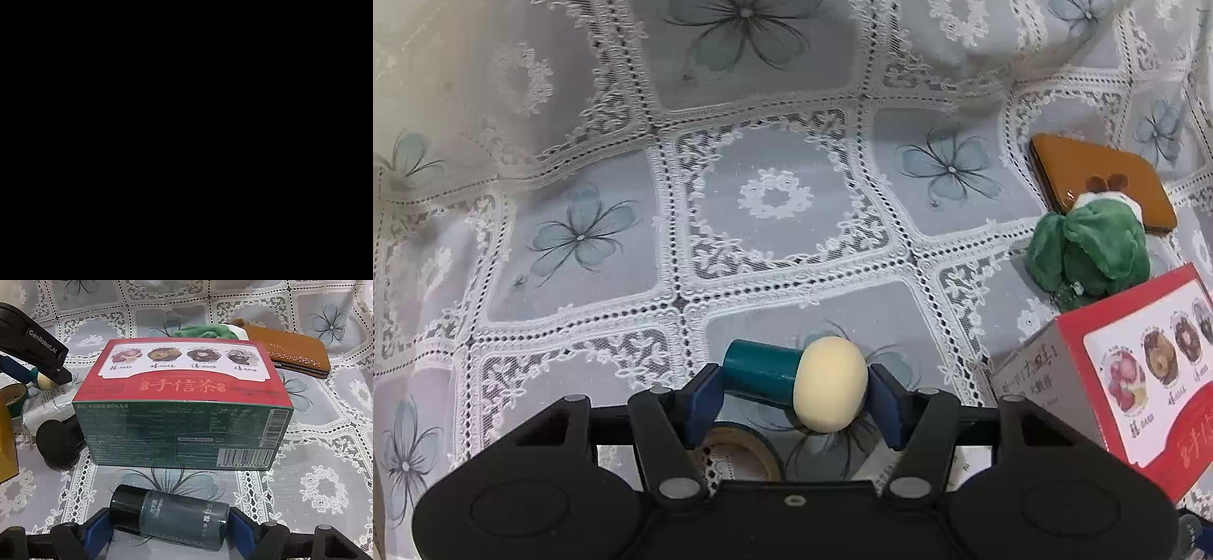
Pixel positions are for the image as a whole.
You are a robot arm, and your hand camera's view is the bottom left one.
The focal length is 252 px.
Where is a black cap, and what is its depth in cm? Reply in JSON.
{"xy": [126, 509], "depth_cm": 12.5}
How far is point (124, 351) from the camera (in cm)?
18.5
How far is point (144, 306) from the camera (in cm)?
31.5
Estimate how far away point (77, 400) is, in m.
0.14
